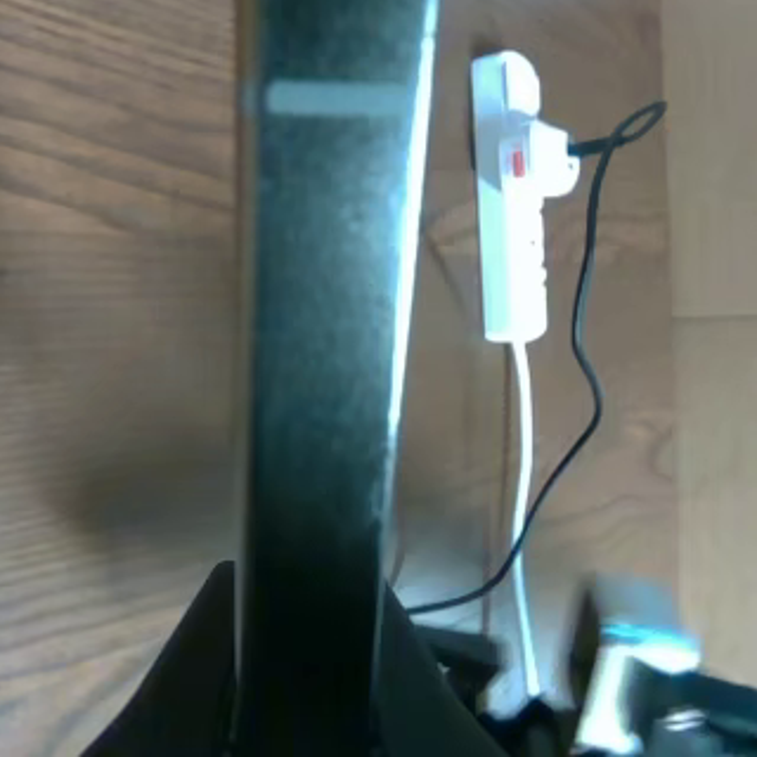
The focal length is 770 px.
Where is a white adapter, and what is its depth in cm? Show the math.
Pixel: (526, 166)
Opposite edges: (520, 56), (536, 337)
Apparent span = sqrt((536 - 520)^2 + (337 - 56)^2) = 281 px
Real span ≈ 20.2 cm
Distance = focal length * real span / apparent span = 770 * 20.2 / 281 = 55.4 cm
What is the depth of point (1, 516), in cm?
28.6
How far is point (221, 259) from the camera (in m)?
0.37
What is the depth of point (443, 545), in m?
0.51
